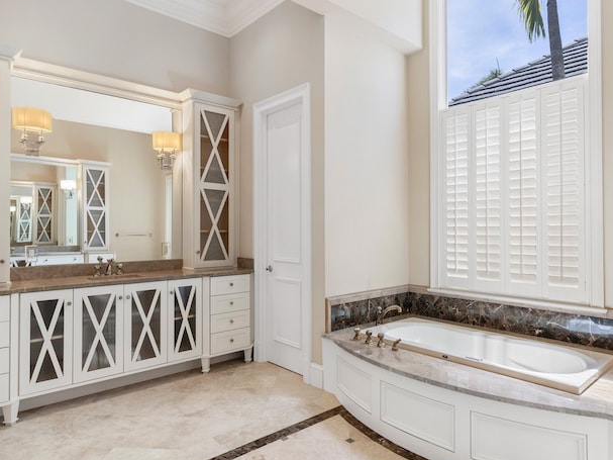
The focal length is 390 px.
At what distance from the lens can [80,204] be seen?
3.20 metres

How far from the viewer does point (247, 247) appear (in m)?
3.80

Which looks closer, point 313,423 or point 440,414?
point 440,414

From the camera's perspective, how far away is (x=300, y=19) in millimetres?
3211

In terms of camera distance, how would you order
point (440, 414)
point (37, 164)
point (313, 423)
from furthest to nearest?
point (37, 164)
point (313, 423)
point (440, 414)

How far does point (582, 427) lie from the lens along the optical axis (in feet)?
5.67

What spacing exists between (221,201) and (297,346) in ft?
5.02

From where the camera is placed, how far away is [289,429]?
2.43 meters

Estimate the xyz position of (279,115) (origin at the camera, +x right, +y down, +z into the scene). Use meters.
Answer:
(-0.25, -1.03, 3.54)

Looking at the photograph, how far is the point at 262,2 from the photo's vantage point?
357cm

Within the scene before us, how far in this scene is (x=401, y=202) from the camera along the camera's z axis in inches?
143

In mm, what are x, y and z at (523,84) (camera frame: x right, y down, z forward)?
(1676, -1123, 3025)

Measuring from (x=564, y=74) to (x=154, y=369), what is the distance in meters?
3.87

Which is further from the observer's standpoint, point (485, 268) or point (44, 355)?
point (485, 268)

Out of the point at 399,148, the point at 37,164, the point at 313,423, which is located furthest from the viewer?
the point at 399,148

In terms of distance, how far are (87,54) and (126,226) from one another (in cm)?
144

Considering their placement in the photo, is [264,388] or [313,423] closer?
[313,423]

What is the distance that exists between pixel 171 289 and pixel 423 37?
311 cm

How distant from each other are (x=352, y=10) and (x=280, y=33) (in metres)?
0.80

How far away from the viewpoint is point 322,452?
2179 mm

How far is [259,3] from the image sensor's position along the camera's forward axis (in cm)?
359

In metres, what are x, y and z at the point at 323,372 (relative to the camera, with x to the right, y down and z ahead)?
(0.13, 1.07, 2.97)

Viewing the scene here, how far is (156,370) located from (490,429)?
8.45 feet
